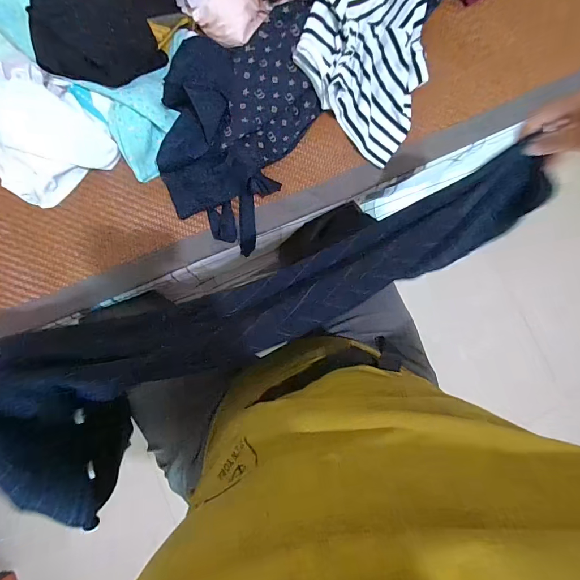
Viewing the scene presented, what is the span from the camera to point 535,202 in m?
0.434

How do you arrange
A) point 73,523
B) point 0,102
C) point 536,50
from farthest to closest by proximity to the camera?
point 536,50 > point 0,102 > point 73,523

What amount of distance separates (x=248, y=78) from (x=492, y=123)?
0.438m

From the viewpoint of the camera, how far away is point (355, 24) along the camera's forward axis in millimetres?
540

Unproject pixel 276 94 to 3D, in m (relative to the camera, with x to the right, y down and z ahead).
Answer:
(-0.022, -0.315, 0.549)

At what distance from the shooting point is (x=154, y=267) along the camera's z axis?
57.7 centimetres

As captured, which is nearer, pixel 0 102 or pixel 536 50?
pixel 0 102

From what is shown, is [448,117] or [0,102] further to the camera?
[448,117]

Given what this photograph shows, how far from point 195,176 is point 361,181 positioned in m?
0.284

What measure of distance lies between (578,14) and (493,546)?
91.1cm

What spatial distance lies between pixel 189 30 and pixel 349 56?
0.267m

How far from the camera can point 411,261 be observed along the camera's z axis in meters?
0.559

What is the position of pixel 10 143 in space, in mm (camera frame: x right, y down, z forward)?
(-435, -229, 513)

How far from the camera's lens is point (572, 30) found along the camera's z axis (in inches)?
25.75

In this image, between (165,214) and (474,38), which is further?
(474,38)

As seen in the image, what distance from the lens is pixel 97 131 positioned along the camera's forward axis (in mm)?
526

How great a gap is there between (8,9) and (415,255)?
73.5cm

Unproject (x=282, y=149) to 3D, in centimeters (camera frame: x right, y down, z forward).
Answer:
(-1.5, -23.7, 57.9)

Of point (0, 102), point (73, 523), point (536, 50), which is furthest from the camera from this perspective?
point (536, 50)

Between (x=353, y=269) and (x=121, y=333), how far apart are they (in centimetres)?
40.2

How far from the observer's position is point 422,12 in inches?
21.14

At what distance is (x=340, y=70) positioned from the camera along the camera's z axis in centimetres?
56.1

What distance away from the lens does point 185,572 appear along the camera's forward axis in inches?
7.87
